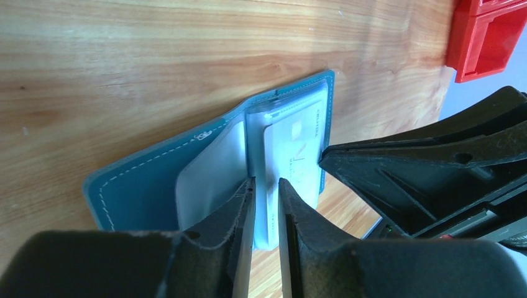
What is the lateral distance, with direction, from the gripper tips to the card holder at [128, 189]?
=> 52 millimetres to the left
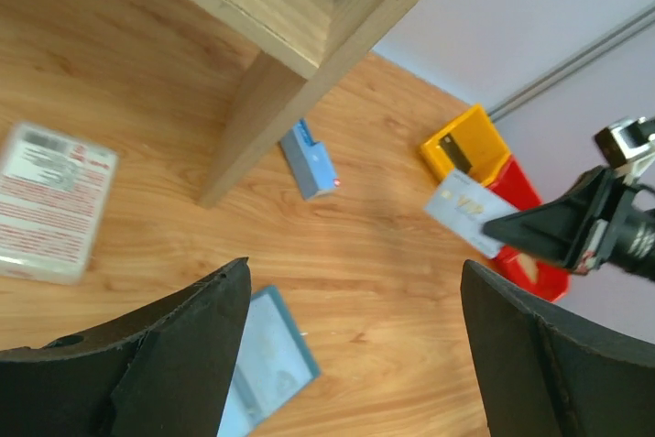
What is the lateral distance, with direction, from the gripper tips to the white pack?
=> 227 millimetres to the left
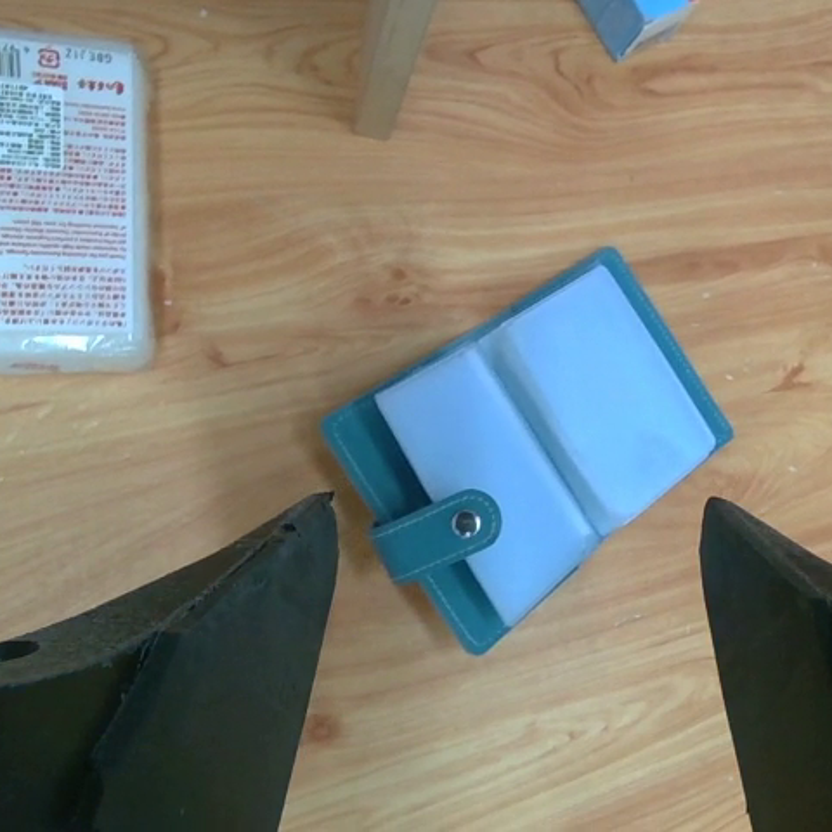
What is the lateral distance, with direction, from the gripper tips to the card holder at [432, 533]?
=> 30 millimetres to the left
